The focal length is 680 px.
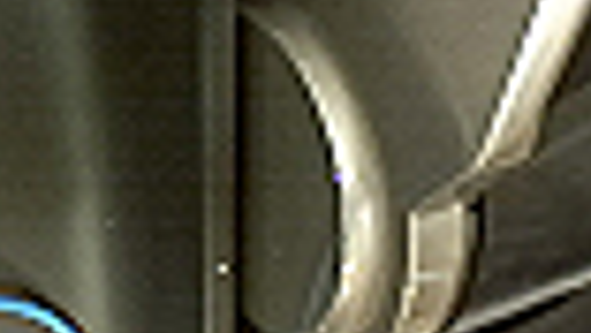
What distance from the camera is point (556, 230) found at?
0.19 meters

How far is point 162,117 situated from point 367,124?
62mm

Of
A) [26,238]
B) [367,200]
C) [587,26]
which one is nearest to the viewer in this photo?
[587,26]

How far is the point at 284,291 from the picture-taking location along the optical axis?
204 millimetres

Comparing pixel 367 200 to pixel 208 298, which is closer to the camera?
pixel 367 200

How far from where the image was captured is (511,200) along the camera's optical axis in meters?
0.18

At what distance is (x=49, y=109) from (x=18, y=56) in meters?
0.02

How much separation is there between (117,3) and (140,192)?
0.06 m

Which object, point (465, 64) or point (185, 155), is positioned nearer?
point (465, 64)

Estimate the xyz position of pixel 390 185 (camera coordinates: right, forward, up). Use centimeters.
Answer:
(2.1, 16.7, -0.4)

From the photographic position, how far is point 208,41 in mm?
183

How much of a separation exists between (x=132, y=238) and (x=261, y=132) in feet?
0.19

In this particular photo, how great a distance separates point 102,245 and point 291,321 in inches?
2.58

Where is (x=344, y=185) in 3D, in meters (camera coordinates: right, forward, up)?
(0.011, 0.171, -0.005)

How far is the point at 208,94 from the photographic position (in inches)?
7.43

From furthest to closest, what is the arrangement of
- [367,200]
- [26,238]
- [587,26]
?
[26,238] → [367,200] → [587,26]

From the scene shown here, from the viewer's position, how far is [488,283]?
0.609ft

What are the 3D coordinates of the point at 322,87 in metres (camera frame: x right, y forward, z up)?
(0.006, 0.171, 0.020)

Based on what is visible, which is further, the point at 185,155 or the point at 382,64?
the point at 185,155

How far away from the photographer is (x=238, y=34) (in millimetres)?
189

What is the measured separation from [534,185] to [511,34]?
0.05 m

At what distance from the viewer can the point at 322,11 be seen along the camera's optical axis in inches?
6.80

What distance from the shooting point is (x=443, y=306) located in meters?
0.18
